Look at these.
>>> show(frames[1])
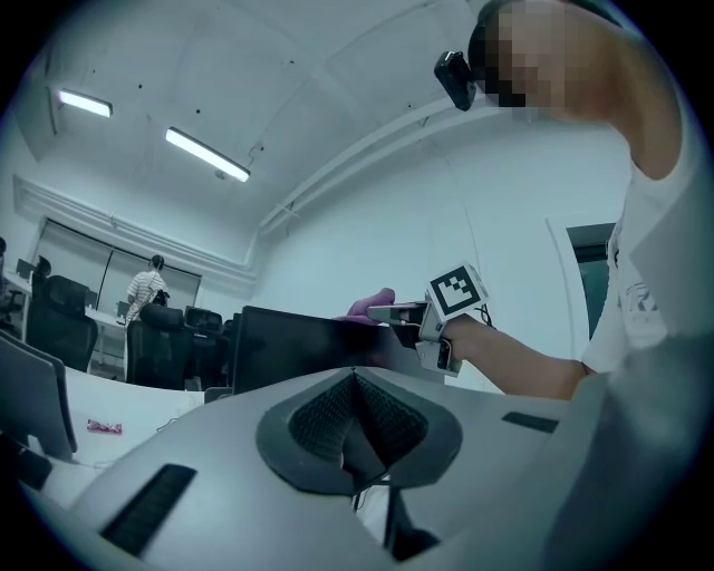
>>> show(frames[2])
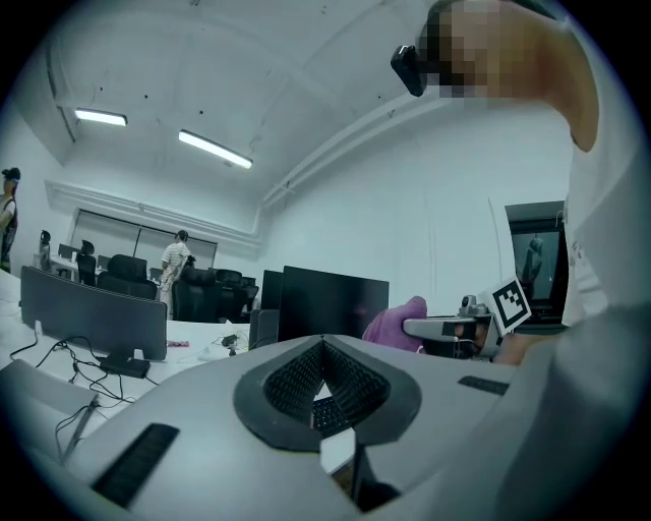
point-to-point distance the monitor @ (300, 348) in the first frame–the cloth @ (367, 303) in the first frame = 0.16 meters
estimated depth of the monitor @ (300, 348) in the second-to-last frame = 0.22 meters
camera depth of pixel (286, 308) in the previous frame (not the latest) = 2.32 meters
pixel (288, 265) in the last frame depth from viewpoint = 2.77 meters
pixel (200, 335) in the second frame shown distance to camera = 0.78 meters
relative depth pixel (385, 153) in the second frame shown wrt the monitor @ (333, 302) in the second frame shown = 1.01 meters
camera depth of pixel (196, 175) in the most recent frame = 2.64 meters
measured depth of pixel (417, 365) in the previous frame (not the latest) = 0.41 meters
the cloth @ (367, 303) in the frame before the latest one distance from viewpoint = 0.34 meters
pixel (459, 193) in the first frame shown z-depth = 1.15 meters
